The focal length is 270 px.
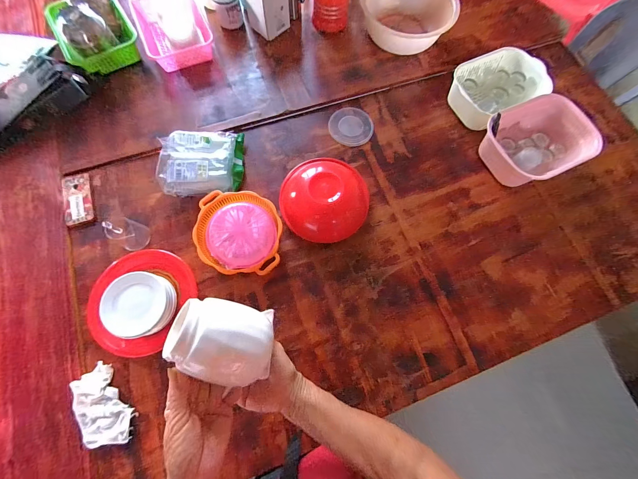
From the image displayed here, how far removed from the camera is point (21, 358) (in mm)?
662

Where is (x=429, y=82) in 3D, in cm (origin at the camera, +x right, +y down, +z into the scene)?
(38.0, -54.1, 93.2)

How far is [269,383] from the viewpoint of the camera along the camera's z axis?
36.3 centimetres

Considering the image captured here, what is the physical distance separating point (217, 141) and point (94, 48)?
50.1cm

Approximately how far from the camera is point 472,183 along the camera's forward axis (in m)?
0.818

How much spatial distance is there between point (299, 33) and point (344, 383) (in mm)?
1187

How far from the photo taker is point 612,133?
2.630 ft

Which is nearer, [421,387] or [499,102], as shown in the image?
[421,387]

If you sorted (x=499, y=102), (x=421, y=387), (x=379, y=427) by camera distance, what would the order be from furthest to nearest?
1. (x=499, y=102)
2. (x=421, y=387)
3. (x=379, y=427)

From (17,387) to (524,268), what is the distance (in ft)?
4.416

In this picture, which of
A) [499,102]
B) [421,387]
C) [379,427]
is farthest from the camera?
[499,102]

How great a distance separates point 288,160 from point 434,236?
493mm

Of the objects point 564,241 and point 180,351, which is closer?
point 180,351

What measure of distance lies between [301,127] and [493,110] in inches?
23.61

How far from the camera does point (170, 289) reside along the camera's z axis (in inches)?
27.11

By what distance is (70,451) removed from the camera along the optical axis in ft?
2.034

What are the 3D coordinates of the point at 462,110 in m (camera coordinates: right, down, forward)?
(0.447, -0.401, 0.840)

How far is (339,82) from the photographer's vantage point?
0.914 meters

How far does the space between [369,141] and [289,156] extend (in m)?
0.261

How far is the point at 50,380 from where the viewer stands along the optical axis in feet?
2.149

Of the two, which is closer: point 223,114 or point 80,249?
point 80,249

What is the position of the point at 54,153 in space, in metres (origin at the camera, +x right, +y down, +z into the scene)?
(-0.791, -0.255, 0.809)

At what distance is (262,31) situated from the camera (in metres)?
0.960
